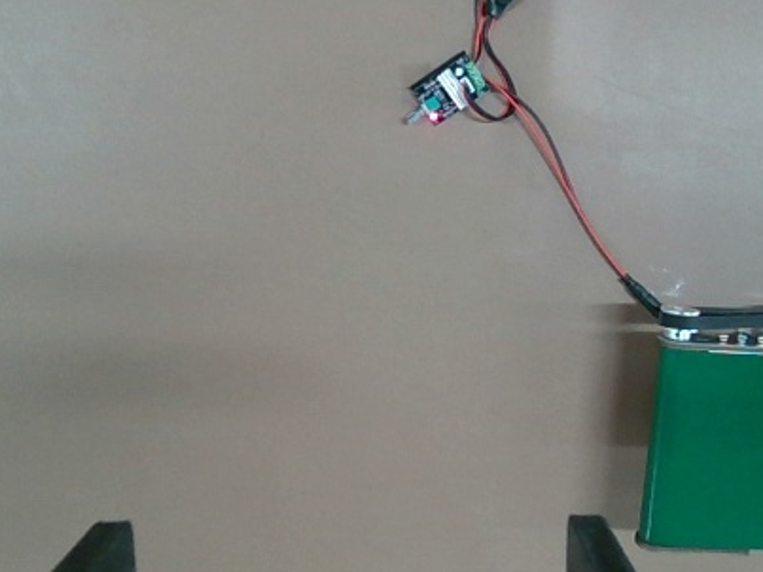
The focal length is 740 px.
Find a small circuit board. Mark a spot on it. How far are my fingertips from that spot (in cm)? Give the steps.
Where the fingertips would meet: at (355, 535), depth ≈ 16.4 cm
Small circuit board: at (457, 84), depth ≈ 54.4 cm
Forward = object depth − fingertip depth = 54.4 − 16.4 = 38.0 cm
Right of the fingertips ≈ 5.1 cm
Down from the fingertips ≈ -19.1 cm
Total distance = √(forward² + right² + down²) = √(38.0² + 5.1² + (-19.1)²) = 42.8 cm
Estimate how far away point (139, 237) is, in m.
0.562
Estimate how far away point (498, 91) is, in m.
0.555
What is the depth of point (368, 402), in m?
0.586
